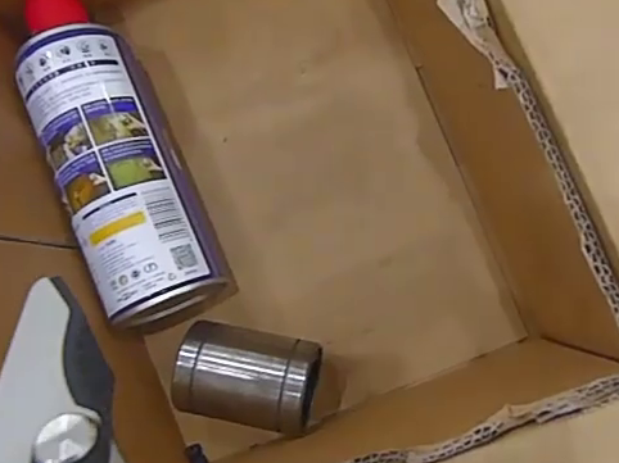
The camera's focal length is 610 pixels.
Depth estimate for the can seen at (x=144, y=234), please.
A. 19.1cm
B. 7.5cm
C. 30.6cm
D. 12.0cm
C
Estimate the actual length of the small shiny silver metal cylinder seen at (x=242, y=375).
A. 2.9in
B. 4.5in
A
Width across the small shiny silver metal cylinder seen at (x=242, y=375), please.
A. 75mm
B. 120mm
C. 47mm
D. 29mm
C
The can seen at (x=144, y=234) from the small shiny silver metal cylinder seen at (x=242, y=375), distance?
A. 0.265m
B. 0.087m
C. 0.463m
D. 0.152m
B
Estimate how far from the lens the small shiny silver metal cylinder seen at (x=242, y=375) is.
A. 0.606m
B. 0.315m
B
